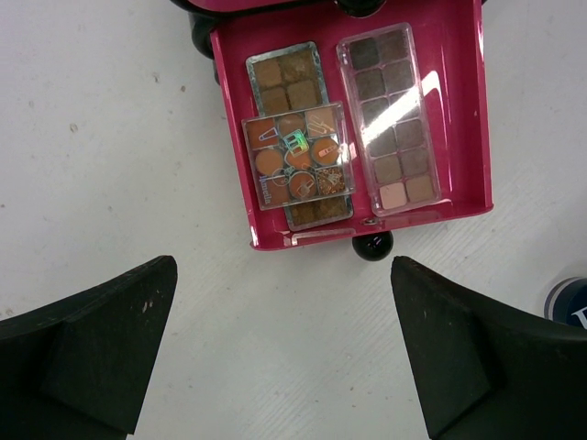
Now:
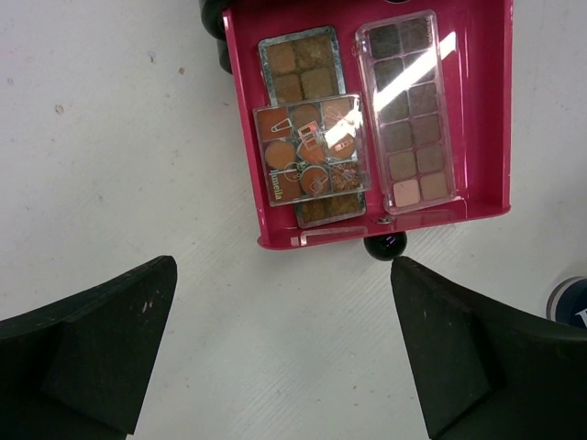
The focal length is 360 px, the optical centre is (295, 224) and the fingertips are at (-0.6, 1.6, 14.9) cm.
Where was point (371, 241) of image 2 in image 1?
[358, 242]
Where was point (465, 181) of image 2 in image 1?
[450, 183]
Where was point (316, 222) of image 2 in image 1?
[306, 225]
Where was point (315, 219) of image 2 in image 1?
[304, 222]
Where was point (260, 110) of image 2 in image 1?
[248, 121]
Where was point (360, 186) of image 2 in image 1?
[346, 189]
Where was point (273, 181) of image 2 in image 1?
[263, 187]
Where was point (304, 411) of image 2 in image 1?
[303, 411]
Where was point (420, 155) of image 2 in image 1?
[404, 159]
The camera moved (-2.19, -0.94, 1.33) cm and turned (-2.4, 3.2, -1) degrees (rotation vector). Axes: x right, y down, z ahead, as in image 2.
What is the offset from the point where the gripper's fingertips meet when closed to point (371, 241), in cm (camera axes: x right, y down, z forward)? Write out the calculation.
Same point in image 1: (358, 242)
Lens distortion: small
With the camera's turn undone = (358, 242) rotated by (2.4, -3.2, 1) degrees = (337, 228)
Shift in x = 337 - 371 = -34 px
Pixels from centre = 337 - 295 = 42 px
Depth = (focal length * move right - pixels from centre * move ahead) / shift = (360 * (-2.19) - 42 * 1.33) / (-34) = (-788.4 - 55.86) / (-34) = -844.26 / (-34) = 24.8 cm
Right of the camera = (x - centre x) * depth / focal length = (371 - 295) * 24.8 / 360 = 5.2 cm
Down from the camera = (y - centre y) * depth / focal length = (241 - 224) * 24.8 / 360 = 1.2 cm
Offset = (right, down, depth) - fingertips = (5.2, 1.2, 24.8) - (-0.6, 1.6, 14.9) = (5.8, -0.4, 9.9) cm
If I closed now, would that point be between the fingertips? no
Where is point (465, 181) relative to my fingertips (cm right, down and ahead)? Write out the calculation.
Same point in image 1: (450, 183)
Lens distortion: small
With the camera's turn undone = (450, 183) rotated by (2.4, -3.2, 1) degrees = (428, 171)
Shift in x = 428 - 465 = -37 px
Pixels from centre = 428 - 295 = 133 px
Depth = (focal length * move right - pixels from centre * move ahead) / shift = (360 * (-2.19) - 133 * 1.33) / (-37) = (-788.4 - 176.89) / (-37) = -965.29 / (-37) = 26.1 cm
Right of the camera = (x - centre x) * depth / focal length = (465 - 295) * 26.1 / 360 = 12.3 cm
Down from the camera = (y - centre y) * depth / focal length = (181 - 224) * 26.1 / 360 = -3.1 cm
Offset = (right, down, depth) - fingertips = (12.3, -3.1, 26.1) - (-0.6, 1.6, 14.9) = (12.9, -4.7, 11.2) cm
If I closed now, would that point be between the fingertips? no
